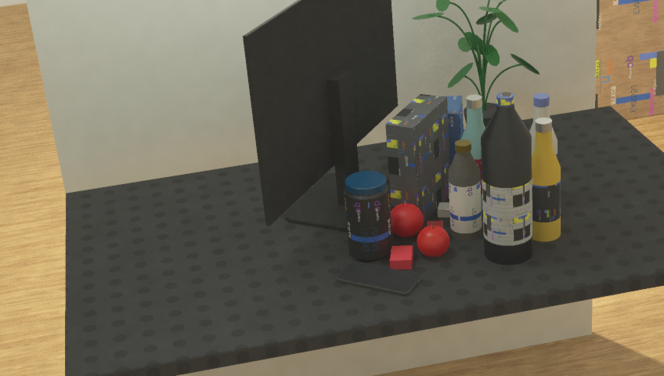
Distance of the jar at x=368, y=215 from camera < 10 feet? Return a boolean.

True

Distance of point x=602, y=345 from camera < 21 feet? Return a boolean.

True

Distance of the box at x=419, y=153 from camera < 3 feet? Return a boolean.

False

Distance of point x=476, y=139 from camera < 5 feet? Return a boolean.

False

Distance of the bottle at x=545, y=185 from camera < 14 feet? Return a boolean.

True

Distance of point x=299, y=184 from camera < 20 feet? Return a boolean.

True

